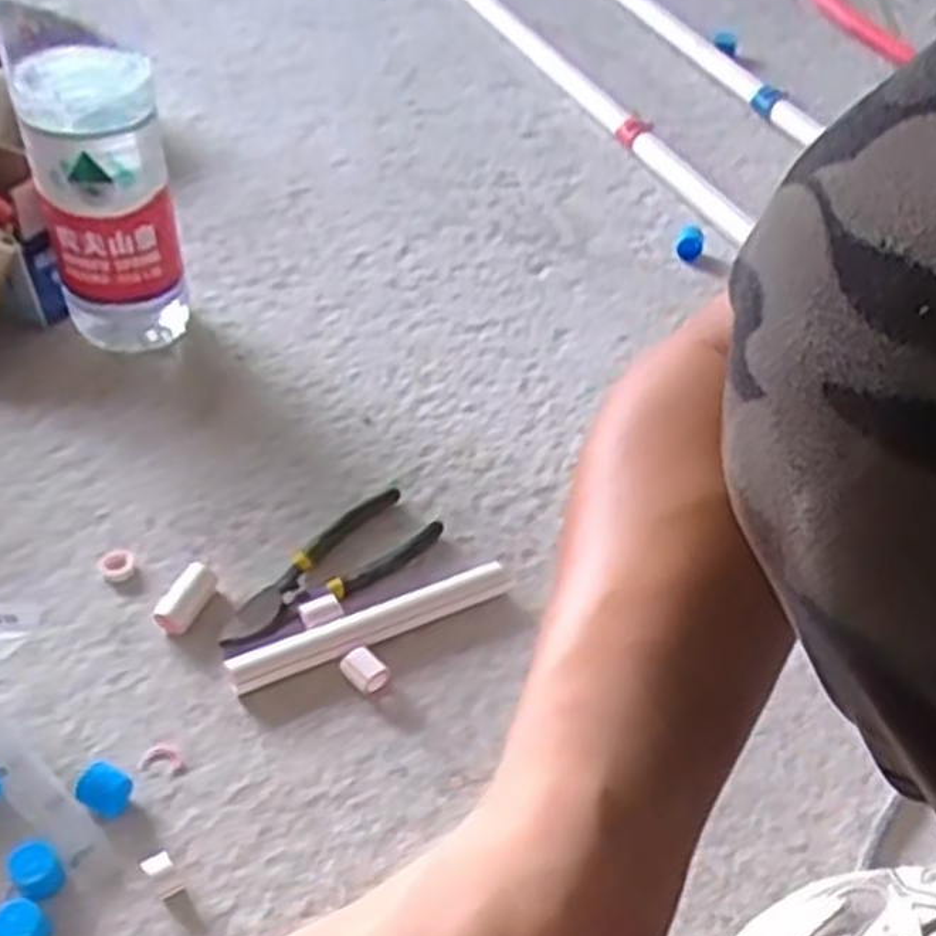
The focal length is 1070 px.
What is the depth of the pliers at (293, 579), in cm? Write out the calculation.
Edge pixels: (243, 648), (434, 522)
True span parallel to the image plane ≈ 14.2 cm
Span in pixels = √((434 − 243)² + (648 − 522)²) = 229 px
Depth = focal length × true span / span in pixels = 1070 × 14.2 / 229 = 66.3 cm
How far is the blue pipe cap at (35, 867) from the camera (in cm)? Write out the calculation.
Edge pixels: (36, 840), (36, 901)
True span parallel to the image plane ≈ 3.1 cm
Span in pixels = 901 − 840 = 61 px
Depth = focal length × true span / span in pixels = 1070 × 3.1 / 61 = 54.4 cm
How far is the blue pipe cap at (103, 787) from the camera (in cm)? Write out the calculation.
Edge pixels: (84, 769), (127, 812)
True span parallel to the image plane ≈ 3.2 cm
Span in pixels = √((127 − 84)² + (812 − 769)²) = 61 px
Depth = focal length × true span / span in pixels = 1070 × 3.2 / 61 = 56.1 cm
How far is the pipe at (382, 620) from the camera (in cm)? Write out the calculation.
Edge pixels: (229, 679), (506, 574)
True span parallel to the image plane ≈ 17.8 cm
Span in pixels = √((506 − 229)² + (679 − 574)²) = 296 px
Depth = focal length × true span / span in pixels = 1070 × 17.8 / 296 = 64.3 cm
